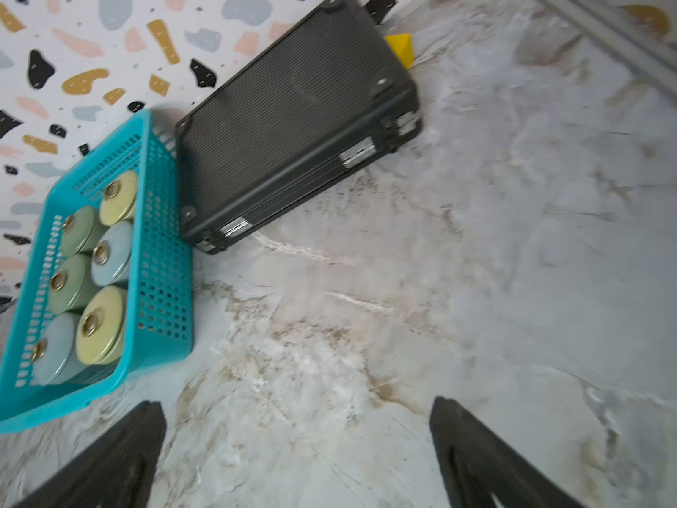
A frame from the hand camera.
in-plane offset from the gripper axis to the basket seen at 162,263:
Left by 165 millimeters and down by 76 millimeters.
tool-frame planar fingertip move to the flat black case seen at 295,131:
Left by 7 millimeters and up by 59 millimeters.
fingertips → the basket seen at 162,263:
297 millimeters.
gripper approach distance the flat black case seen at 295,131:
261 millimeters.
